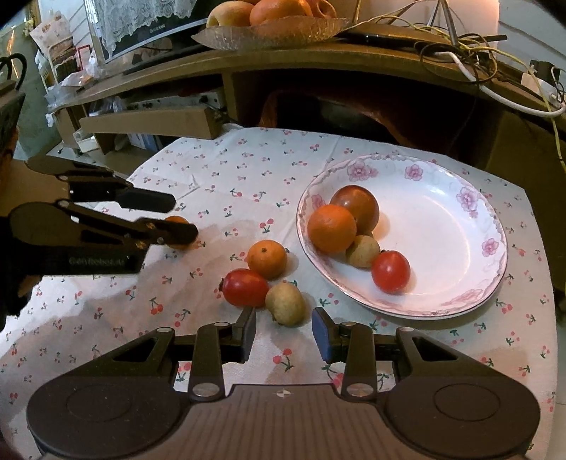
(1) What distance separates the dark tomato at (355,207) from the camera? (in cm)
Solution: It's about 19.4 cm away.
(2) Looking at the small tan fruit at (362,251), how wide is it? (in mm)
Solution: Best guess: 20 mm.
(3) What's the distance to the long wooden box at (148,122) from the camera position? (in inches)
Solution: Looks like 17.5 in.
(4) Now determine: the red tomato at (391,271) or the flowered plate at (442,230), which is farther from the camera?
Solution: I think the flowered plate.
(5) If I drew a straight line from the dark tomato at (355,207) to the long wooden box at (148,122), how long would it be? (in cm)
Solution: 47.8 cm
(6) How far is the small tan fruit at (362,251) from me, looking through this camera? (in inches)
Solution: Depth: 7.2 in.
